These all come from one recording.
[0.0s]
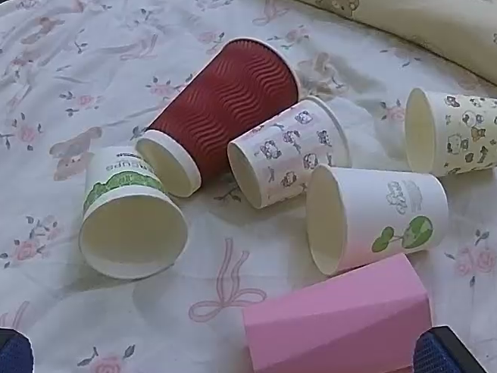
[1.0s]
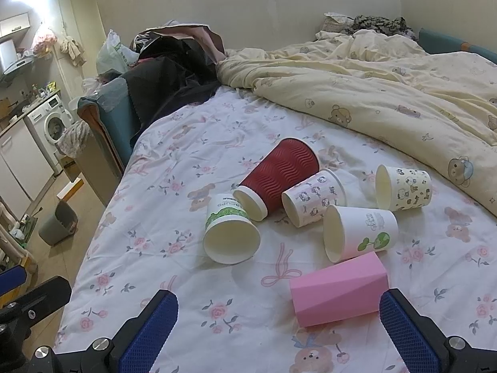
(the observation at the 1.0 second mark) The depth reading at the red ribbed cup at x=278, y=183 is 35.3 centimetres.
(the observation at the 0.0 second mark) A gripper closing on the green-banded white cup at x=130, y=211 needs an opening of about 6.7 centimetres.
